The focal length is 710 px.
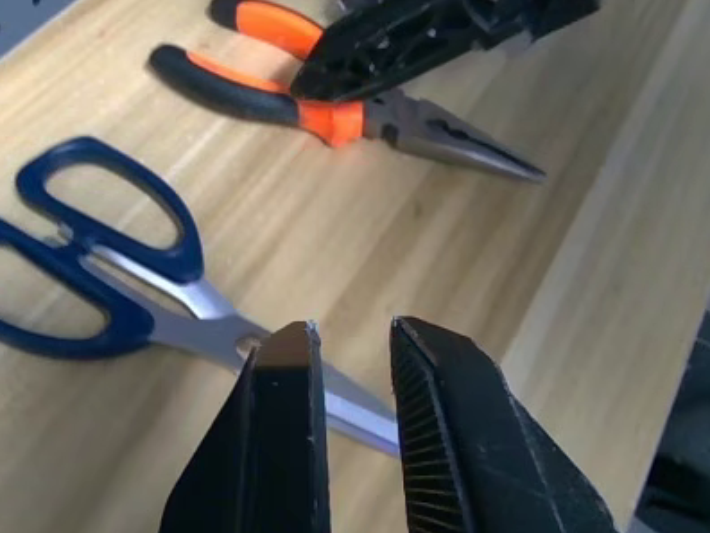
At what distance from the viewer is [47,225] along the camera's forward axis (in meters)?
0.24

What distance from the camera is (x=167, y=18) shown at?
30.9cm

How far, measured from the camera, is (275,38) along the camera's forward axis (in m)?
0.30

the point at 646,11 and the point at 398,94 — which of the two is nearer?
the point at 398,94

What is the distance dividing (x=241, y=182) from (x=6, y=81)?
4.30 inches

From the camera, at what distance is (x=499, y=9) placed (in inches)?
8.86

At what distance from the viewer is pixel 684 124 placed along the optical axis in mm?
309

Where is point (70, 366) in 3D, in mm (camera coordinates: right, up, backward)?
(-90, -32, -215)

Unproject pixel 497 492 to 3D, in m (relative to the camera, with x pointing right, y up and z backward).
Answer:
(0.013, -0.021, -0.065)

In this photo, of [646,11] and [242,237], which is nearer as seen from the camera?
[242,237]

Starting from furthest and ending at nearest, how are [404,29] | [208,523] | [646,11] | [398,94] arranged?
[646,11] → [398,94] → [404,29] → [208,523]

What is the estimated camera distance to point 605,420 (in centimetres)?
23.0

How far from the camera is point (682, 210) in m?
0.28

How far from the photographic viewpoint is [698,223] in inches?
10.95

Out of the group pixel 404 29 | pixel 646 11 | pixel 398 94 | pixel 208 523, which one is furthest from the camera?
pixel 646 11

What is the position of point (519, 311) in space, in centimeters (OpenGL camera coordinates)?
(5.5, -1.6, -24.8)

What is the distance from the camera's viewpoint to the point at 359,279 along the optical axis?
248mm

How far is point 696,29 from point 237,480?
0.35 meters

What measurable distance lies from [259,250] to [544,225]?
0.11 meters

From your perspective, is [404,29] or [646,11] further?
[646,11]

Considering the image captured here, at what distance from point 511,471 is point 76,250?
7.80 inches

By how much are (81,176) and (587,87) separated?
0.21 m

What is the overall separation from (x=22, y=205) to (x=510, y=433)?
22.2 centimetres
